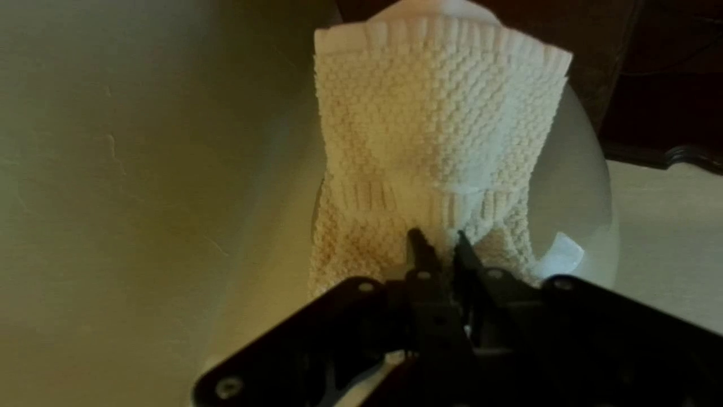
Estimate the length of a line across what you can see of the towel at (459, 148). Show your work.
True size ≈ 8.6 cm
Endpoints: (324, 147), (541, 150)
Size in pixels = √((541 - 324)² + (150 - 147)²) = 217 px
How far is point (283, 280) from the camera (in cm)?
53.6
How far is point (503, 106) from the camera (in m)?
0.149
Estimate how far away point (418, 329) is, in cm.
9.5
